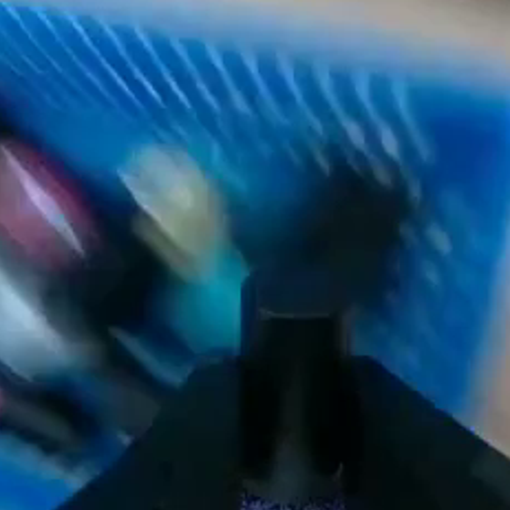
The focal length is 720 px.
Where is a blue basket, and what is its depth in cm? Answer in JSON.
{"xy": [122, 67], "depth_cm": 15.9}
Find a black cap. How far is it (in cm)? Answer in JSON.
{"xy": [294, 365], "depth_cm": 9.2}
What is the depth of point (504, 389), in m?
0.17
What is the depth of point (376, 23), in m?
0.18
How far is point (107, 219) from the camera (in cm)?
17.5
